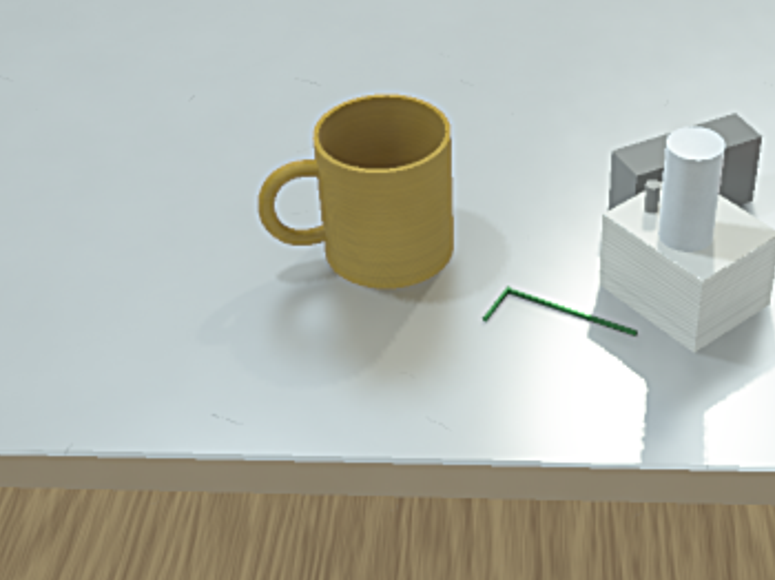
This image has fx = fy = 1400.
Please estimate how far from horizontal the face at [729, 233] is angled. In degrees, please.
0 degrees

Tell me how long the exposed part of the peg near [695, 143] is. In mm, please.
61 mm

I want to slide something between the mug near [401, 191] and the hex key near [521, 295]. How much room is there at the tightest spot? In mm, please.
42 mm

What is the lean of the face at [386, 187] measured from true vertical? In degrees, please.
0 degrees

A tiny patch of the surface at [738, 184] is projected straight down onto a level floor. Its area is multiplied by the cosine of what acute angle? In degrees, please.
90 degrees

